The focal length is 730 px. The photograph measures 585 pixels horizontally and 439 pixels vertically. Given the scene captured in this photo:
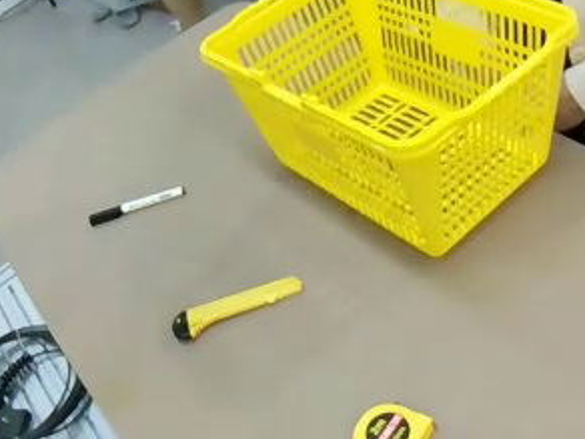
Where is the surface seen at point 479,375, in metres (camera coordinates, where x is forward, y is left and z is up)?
(0.631, -0.169, -0.140)

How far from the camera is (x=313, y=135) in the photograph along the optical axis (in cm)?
73.9

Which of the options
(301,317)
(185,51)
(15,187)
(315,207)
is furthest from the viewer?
(185,51)

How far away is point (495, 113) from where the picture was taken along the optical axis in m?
0.634

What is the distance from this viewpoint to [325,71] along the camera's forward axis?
909mm

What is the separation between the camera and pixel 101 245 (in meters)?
0.917

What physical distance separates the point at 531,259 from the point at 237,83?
36.7 cm

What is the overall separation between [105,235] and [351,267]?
349 millimetres

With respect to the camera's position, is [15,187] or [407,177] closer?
[407,177]

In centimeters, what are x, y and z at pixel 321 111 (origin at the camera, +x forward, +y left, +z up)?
(65.5, -2.6, 9.9)

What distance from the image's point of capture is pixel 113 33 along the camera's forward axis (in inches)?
138.41

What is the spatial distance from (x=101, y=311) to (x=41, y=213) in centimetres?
25.5

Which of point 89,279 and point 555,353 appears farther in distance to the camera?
point 89,279

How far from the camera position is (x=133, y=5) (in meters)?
3.536

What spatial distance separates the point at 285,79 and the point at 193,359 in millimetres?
359

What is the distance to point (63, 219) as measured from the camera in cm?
98.4

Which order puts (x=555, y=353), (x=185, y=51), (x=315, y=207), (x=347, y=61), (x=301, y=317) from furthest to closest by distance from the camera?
(x=185, y=51) > (x=347, y=61) > (x=315, y=207) > (x=301, y=317) > (x=555, y=353)

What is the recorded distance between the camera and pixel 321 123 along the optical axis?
0.672 metres

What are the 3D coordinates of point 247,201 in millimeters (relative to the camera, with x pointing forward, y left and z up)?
(891, 55, 22)

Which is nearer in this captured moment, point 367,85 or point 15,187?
point 367,85

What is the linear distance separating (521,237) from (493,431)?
224 mm

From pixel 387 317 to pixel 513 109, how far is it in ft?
0.774

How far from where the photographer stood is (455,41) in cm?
81.0
